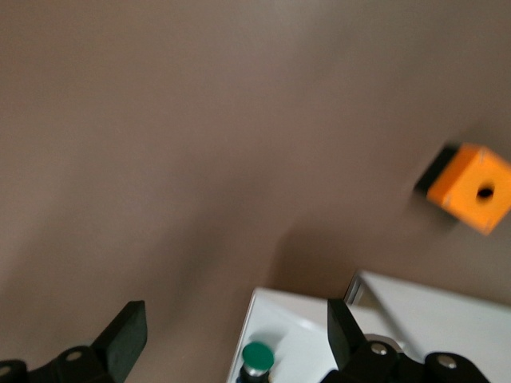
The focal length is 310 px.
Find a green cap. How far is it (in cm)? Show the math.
Position in the image: (259, 357)
Endpoints: (242, 352), (274, 359)
Size in pixels = √((274 − 242)² + (359 − 352)²) = 33 px
Physical size ≈ 4.3 cm
Distance from the camera = focal length × physical size / size in pixels = 310 × 4.3 / 33 = 40.4 cm
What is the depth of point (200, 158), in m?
0.389
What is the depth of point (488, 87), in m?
0.379
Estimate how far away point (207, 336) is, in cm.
47.1
